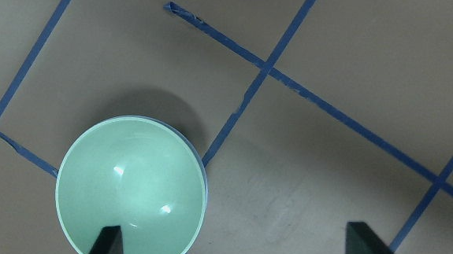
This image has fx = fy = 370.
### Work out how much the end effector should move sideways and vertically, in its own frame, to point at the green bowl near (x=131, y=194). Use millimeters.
97mm to the left and 79mm down.

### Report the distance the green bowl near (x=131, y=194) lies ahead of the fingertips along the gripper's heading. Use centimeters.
Around 25.2cm.

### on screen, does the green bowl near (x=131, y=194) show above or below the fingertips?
Above.

